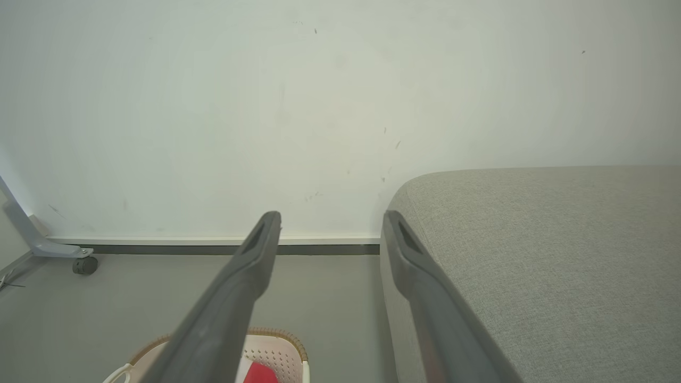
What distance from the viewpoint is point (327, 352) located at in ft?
1.835

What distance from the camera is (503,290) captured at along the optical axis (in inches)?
10.10

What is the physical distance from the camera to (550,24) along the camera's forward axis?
0.482 m

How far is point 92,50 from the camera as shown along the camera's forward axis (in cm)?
54.3

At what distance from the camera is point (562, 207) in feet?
1.126

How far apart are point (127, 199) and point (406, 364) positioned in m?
0.855

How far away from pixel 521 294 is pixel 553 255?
0.073 metres

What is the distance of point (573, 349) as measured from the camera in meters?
0.194

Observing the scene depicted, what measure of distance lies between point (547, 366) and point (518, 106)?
57.4 centimetres

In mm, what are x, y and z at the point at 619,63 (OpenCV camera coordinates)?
(593, -320, 506)

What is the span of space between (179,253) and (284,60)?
67.1 centimetres

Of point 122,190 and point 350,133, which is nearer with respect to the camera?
point 350,133

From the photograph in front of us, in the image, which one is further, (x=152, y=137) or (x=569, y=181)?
(x=152, y=137)

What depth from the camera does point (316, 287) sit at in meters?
0.707

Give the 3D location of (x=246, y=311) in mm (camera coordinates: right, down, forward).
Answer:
(-31, 32, 82)

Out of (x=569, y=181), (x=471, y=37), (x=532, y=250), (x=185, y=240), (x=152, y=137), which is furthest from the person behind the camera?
(x=185, y=240)

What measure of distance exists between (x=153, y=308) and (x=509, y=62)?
103.8 centimetres

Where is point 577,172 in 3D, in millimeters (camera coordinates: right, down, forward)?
(408, -71, 428)

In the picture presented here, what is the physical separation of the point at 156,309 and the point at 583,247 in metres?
0.881

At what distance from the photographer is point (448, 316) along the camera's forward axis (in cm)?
6.6

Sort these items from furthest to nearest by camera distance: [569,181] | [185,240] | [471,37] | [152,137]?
[185,240], [152,137], [471,37], [569,181]

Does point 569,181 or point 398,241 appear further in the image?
point 569,181

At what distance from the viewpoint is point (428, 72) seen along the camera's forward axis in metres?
0.544
